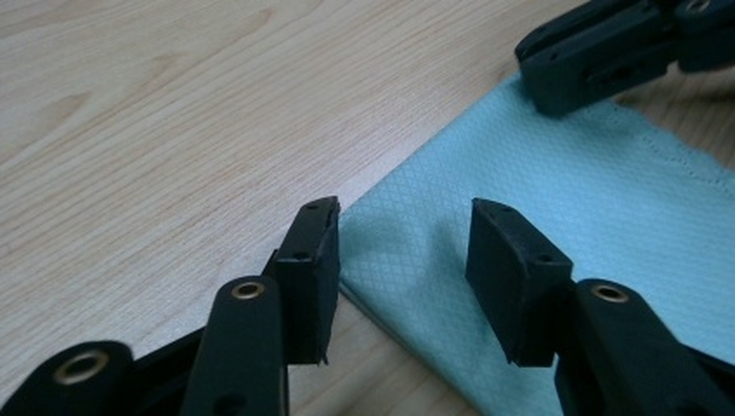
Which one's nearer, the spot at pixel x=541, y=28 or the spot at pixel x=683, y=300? spot at pixel x=683, y=300
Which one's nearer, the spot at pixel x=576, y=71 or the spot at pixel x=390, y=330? spot at pixel x=390, y=330
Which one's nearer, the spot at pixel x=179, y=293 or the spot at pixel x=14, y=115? spot at pixel x=179, y=293
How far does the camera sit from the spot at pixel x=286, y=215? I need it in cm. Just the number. 12.0
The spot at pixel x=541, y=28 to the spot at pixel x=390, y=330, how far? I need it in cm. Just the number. 12.4
